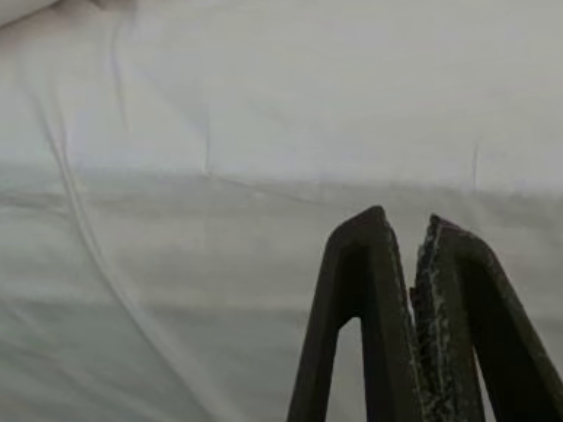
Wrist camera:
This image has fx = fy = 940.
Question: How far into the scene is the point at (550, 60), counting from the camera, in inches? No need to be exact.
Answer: 17 in, roughly.

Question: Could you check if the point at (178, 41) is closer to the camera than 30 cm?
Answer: No

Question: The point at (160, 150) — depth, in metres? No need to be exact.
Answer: 0.41 m.

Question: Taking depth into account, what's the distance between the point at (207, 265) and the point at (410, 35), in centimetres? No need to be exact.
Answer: Best guess: 15 cm.

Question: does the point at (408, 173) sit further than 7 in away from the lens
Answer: Yes

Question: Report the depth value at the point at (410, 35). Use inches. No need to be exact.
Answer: It's roughly 18 in from the lens.

